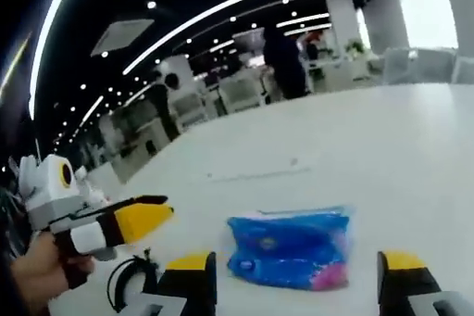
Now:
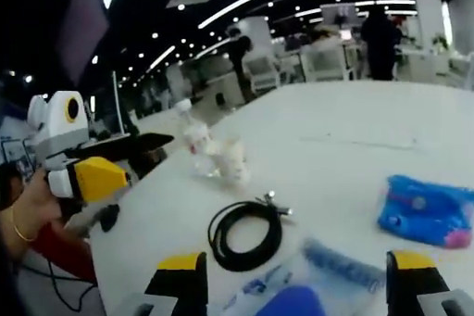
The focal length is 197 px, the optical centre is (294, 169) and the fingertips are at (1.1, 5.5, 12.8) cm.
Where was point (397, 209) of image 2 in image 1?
[250, 252]
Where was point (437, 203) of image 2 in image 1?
[295, 238]
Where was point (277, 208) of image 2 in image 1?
[152, 262]
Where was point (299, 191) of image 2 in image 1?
[174, 243]
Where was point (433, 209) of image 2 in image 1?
[292, 246]
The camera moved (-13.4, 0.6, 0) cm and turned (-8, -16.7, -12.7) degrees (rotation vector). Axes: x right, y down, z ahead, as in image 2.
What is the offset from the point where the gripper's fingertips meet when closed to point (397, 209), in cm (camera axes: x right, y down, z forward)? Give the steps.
Match in image 1: (250, 252)
Lens distortion: too large to triangulate
Estimated depth ≈ 22.1 cm
Right of the camera ≈ 13.0 cm
Down from the camera ≈ 5.2 cm
Offset = (right, down, depth) − fingertips = (13.0, 5.2, 22.1) − (1.1, 5.5, 12.8) = (11.9, -0.3, 9.3) cm
Between the fingers? no
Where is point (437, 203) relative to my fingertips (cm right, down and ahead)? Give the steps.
Match in image 1: (295, 238)
Lens distortion: too large to triangulate
Estimated depth ≈ 19.3 cm
Right of the camera ≈ 17.5 cm
Down from the camera ≈ 4.2 cm
Offset = (right, down, depth) − fingertips = (17.5, 4.2, 19.3) − (1.1, 5.5, 12.8) = (16.4, -1.3, 6.5) cm
Between the fingers? no
